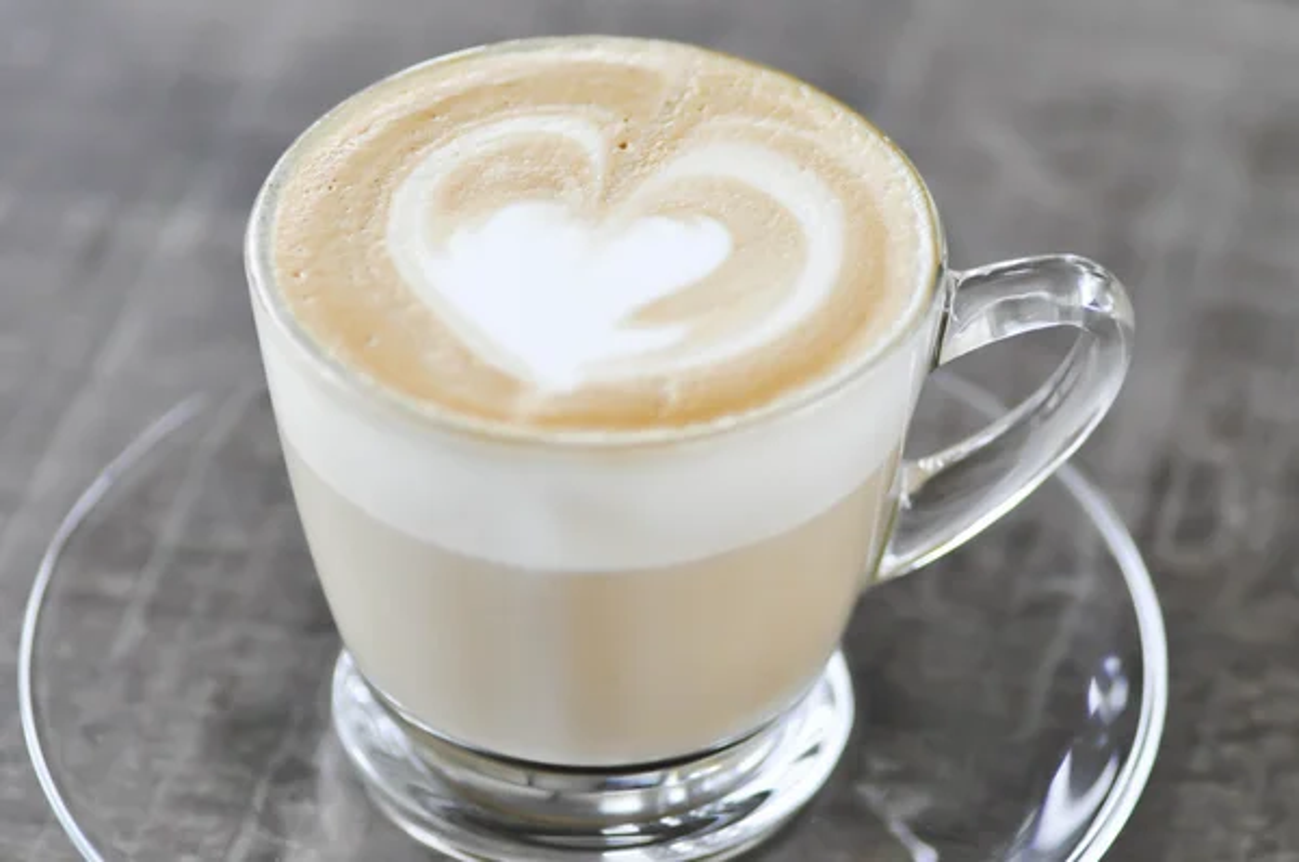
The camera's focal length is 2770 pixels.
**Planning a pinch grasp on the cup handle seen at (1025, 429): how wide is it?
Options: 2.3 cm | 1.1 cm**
2.3 cm

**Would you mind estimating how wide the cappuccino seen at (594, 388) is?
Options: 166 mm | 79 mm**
79 mm

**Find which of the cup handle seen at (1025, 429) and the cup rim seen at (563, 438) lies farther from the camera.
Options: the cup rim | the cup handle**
the cup handle

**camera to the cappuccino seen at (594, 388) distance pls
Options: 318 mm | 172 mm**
318 mm

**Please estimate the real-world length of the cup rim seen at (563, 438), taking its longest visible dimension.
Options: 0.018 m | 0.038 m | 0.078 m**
0.078 m

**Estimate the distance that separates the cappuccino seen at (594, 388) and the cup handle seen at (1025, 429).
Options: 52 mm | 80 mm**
80 mm

